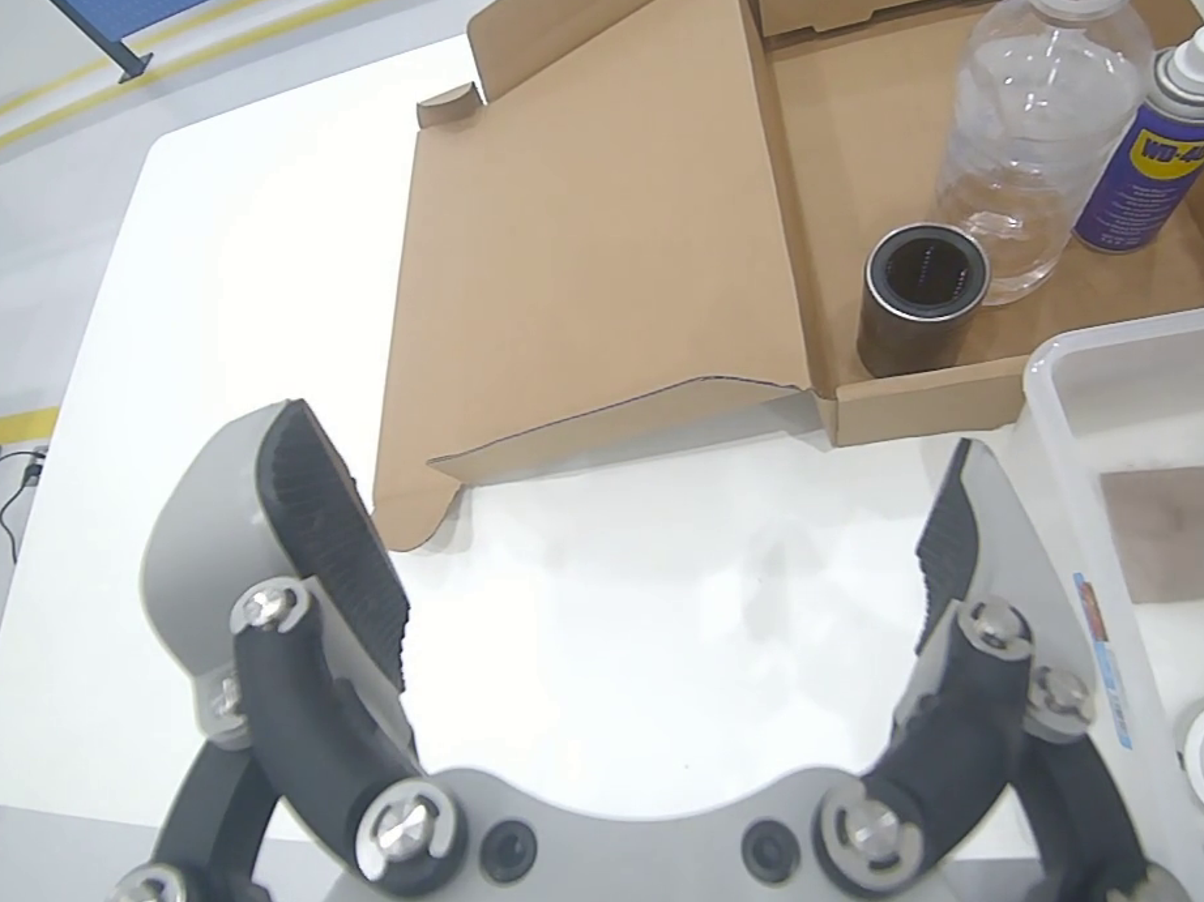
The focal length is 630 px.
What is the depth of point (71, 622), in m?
0.419
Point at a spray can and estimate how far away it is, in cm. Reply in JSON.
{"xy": [1200, 93], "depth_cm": 23.2}
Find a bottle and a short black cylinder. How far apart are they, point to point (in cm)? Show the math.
Bottle: at (1054, 68), depth ≈ 20.4 cm
Short black cylinder: at (927, 274), depth ≈ 28.4 cm
Offset in the image plane ≈ 5.5 cm
Depth offset = 28.4 - 20.4 = 8.0 cm
Distance = √(offset in the image plane² + depth offset²) = √(5.5² + 8.0²) = 9.7 cm
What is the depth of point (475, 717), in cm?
32.0
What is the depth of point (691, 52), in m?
0.375
